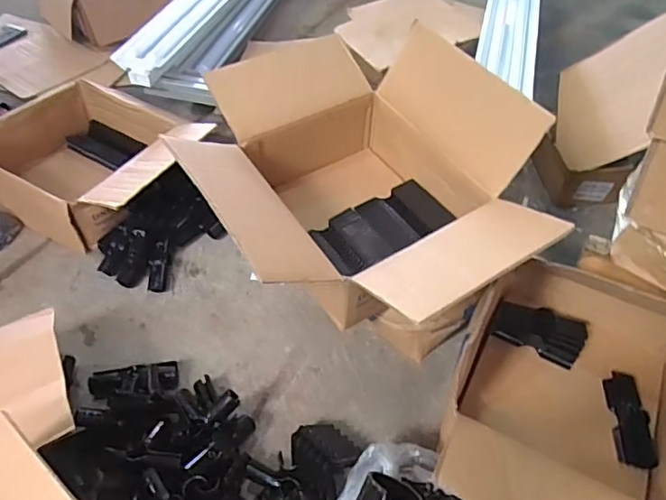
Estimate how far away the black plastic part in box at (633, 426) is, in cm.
79.1
